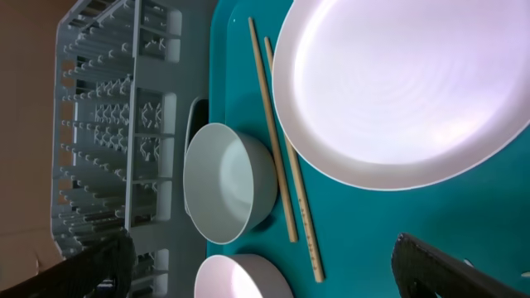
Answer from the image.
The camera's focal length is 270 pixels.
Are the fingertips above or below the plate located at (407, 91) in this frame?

below

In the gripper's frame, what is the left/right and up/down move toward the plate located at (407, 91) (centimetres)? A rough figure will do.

right: 10, up: 3

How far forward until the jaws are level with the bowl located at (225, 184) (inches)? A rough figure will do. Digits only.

8

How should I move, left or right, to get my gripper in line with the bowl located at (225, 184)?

left

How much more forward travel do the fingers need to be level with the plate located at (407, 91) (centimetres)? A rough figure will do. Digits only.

12

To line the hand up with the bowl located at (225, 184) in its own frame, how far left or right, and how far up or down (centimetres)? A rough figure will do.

left: 5, down: 11

